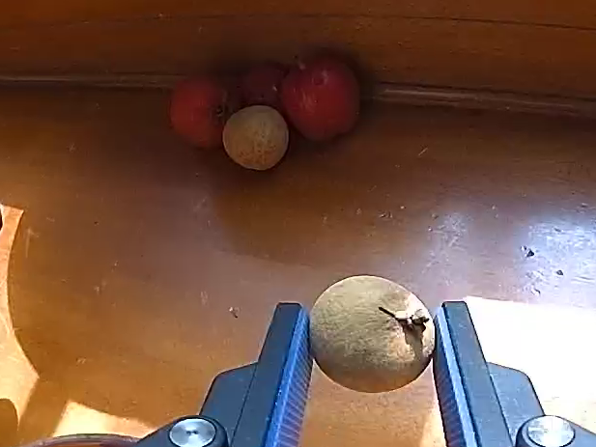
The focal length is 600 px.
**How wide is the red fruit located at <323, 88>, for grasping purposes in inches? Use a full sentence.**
The true width of the red fruit located at <323, 88> is 1.2 inches.

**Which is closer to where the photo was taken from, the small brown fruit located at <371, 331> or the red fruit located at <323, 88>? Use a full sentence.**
Of the two, the small brown fruit located at <371, 331> and the red fruit located at <323, 88>, the one nearest the camera is the small brown fruit.

